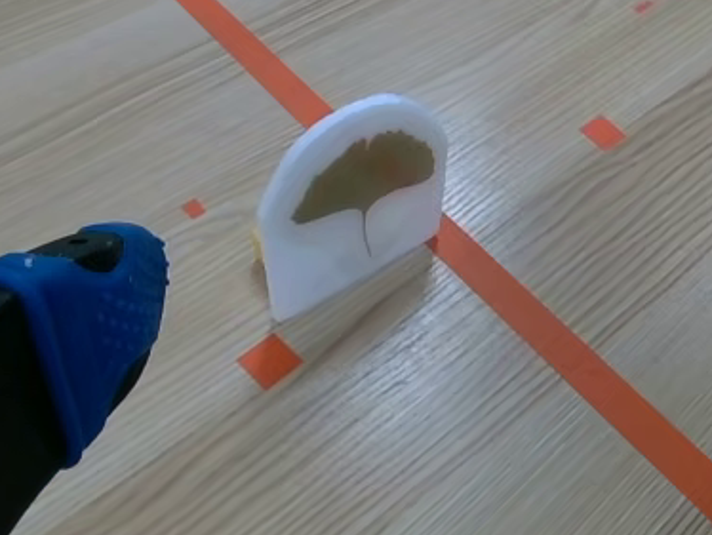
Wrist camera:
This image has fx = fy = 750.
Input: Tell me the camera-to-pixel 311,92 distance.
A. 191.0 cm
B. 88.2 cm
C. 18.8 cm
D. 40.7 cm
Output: D
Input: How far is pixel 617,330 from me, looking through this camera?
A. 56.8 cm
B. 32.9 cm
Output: B
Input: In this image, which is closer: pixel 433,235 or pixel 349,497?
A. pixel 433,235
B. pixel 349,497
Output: B
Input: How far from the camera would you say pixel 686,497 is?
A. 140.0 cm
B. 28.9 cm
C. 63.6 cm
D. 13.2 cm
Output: B
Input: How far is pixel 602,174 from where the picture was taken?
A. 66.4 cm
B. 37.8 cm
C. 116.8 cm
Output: B
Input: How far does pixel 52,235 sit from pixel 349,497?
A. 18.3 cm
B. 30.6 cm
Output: A
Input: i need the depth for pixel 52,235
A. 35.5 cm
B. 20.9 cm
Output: A
